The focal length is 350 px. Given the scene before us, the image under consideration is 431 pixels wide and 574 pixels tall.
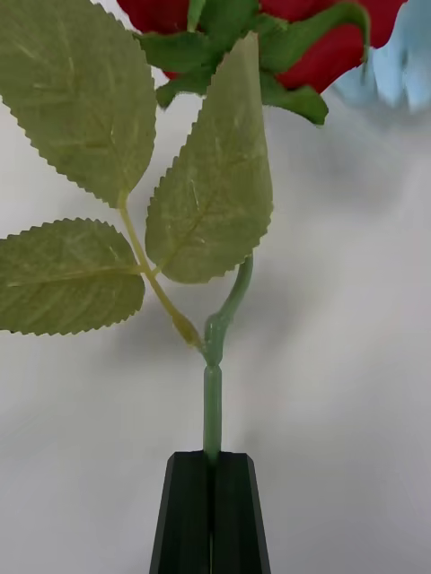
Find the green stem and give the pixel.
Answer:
(211,404)

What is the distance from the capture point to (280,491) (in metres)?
0.152

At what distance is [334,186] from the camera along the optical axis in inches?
7.49

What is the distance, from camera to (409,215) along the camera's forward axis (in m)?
0.186

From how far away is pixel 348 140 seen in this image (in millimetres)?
197
